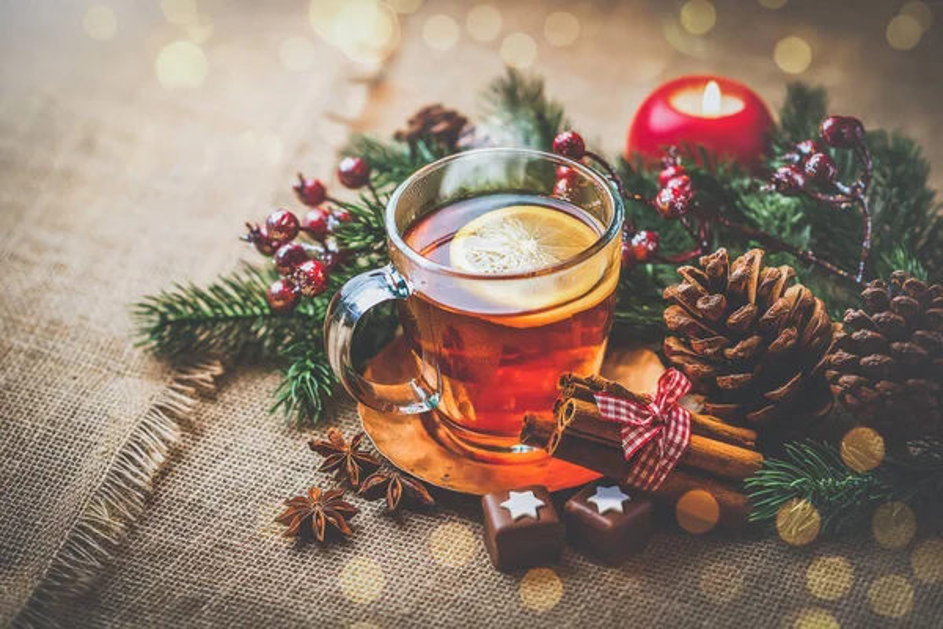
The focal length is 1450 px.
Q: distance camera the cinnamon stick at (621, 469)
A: 49 cm.
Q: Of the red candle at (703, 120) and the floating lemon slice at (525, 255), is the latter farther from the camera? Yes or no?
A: No.
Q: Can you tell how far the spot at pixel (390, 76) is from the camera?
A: 78 cm.
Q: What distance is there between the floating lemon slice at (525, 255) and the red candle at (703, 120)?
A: 15 cm.
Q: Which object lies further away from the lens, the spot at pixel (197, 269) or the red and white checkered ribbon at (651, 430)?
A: The spot at pixel (197, 269).
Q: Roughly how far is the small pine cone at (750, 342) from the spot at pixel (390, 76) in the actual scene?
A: 35 cm.
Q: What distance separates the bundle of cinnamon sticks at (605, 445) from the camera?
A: 49 cm.
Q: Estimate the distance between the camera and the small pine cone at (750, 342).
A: 49 cm.
